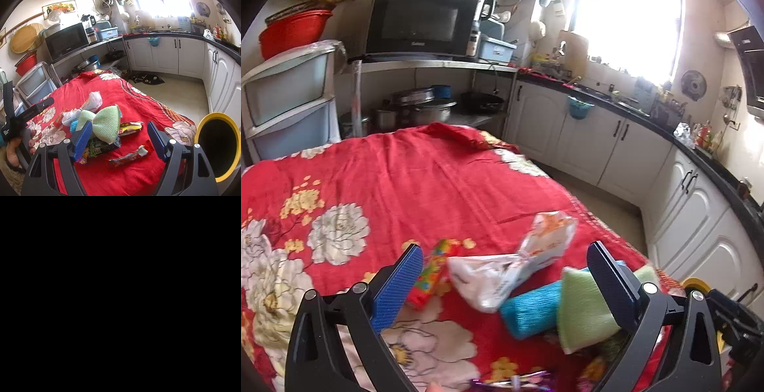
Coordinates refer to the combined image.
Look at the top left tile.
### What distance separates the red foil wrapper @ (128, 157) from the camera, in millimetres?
I'd estimate 160 millimetres.

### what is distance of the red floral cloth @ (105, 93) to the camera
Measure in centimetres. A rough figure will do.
38 centimetres, roughly.

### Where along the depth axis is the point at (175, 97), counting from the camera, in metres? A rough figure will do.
Estimated at 1.01 metres.

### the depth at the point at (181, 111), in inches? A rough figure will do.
Roughly 33 inches from the viewpoint.

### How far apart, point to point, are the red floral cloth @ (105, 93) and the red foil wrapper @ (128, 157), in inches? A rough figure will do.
11 inches or so.

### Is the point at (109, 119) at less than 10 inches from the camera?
yes

